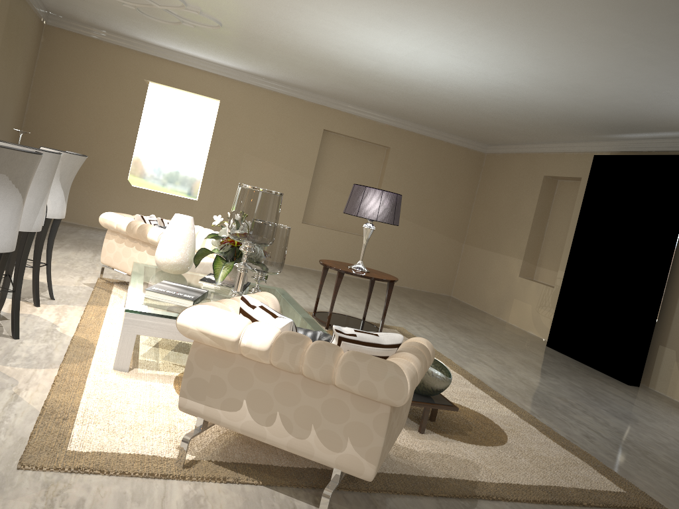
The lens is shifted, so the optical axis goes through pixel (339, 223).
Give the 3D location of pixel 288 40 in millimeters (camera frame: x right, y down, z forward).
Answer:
(-471, -1699, 5452)

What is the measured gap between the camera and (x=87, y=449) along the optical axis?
1992mm

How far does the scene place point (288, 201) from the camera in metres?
8.05

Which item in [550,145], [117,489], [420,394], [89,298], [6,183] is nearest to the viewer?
[117,489]

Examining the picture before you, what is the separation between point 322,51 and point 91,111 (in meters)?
3.30

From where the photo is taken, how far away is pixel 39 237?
3479 millimetres

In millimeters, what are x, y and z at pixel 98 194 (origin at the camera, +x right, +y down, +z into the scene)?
(-2998, -355, 7303)

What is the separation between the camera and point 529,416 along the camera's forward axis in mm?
3570

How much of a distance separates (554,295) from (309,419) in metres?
5.56

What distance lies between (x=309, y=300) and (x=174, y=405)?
3321 mm

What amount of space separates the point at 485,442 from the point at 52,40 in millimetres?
6639

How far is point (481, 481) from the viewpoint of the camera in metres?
2.46

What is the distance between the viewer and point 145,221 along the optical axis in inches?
172

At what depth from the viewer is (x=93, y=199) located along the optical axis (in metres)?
7.29

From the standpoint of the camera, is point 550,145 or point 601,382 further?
point 550,145

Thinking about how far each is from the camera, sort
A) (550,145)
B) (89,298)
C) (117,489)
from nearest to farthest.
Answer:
1. (117,489)
2. (89,298)
3. (550,145)

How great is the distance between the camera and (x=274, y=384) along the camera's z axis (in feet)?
6.54

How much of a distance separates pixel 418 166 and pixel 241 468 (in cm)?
689

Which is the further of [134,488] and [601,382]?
[601,382]

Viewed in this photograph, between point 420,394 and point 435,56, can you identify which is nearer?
point 420,394

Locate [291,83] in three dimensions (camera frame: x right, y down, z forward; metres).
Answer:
(-0.62, -1.81, 7.61)

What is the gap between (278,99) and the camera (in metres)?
7.85

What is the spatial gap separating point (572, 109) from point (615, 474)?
3562mm
